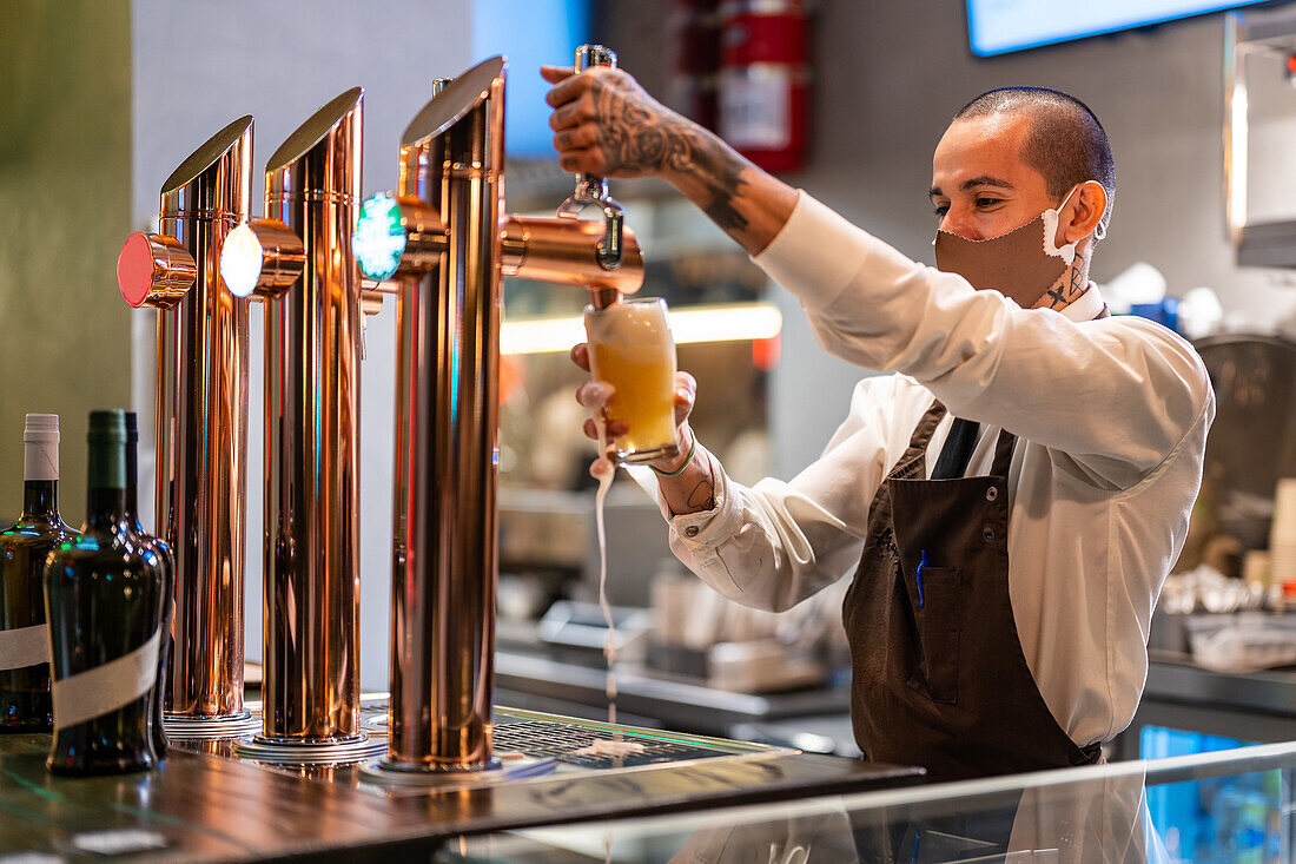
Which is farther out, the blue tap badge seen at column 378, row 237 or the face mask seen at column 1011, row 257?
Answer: face mask
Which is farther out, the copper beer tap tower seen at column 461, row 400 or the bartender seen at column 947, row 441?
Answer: bartender
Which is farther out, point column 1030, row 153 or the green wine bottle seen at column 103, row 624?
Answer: point column 1030, row 153
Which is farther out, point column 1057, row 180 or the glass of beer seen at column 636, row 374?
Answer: point column 1057, row 180
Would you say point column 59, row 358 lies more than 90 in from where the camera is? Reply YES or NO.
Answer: YES
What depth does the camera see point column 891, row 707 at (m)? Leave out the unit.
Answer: 2.352
